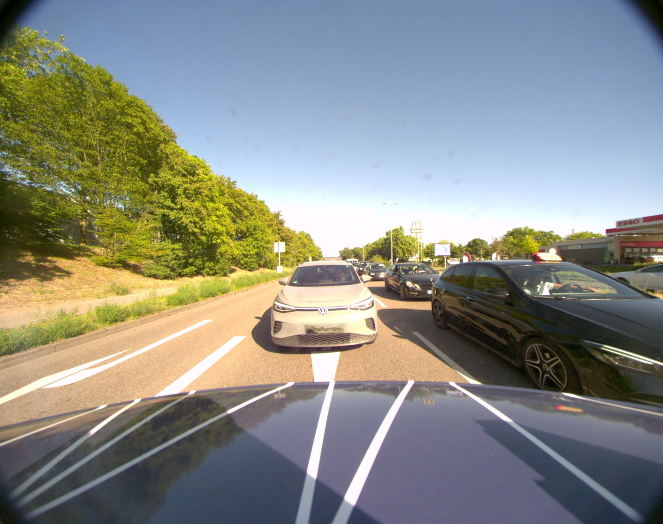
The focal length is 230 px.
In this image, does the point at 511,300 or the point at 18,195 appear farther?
the point at 18,195

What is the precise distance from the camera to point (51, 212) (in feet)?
34.1

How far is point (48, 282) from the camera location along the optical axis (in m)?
9.63

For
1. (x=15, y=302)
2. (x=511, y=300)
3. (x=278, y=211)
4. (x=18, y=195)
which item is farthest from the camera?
(x=278, y=211)

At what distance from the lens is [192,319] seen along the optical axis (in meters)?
7.51

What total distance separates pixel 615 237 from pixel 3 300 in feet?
194

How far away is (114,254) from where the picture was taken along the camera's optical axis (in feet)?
43.0

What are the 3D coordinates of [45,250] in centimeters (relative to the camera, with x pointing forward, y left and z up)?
(1110, 1371, 65)

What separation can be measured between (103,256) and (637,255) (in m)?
63.3

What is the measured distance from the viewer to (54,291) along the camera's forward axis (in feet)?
30.3

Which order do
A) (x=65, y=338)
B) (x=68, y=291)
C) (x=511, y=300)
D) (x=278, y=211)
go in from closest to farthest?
(x=511, y=300), (x=65, y=338), (x=68, y=291), (x=278, y=211)

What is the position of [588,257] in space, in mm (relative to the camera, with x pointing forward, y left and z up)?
(38204, -41980, 1193)

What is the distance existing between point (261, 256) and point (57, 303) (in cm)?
2330

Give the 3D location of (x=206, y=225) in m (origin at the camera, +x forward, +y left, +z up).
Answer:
(15.47, 8.42, 2.60)

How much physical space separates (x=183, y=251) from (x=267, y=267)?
2533 centimetres

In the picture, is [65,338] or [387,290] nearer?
[65,338]

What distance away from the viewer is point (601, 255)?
36.3 meters

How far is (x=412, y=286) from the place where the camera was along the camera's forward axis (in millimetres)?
8666

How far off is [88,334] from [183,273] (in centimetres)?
1224

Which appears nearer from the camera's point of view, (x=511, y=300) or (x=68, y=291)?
(x=511, y=300)

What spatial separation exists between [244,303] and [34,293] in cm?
736

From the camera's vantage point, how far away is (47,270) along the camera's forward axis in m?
10.4

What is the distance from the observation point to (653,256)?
34.8 meters
